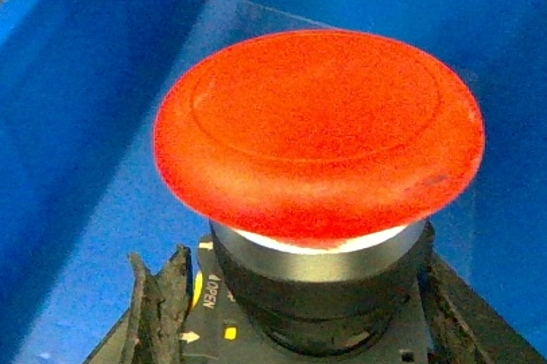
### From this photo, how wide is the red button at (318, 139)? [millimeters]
41

